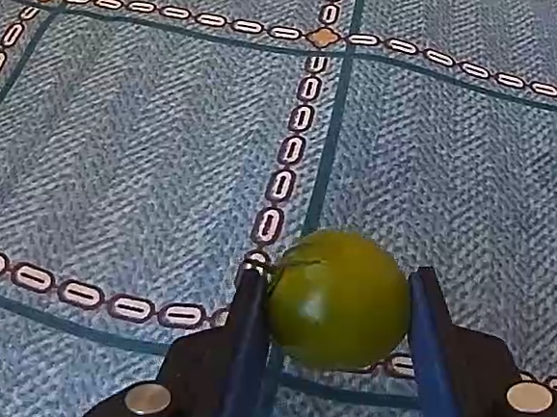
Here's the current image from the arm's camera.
Can you see whether the green tomato @ <335, 292> or the blue checked bedspread @ <175, 49> is farther from the camera? Answer: the blue checked bedspread
What gripper opening do I need for the green tomato @ <335, 292>? Measure in cm. Answer: 3cm
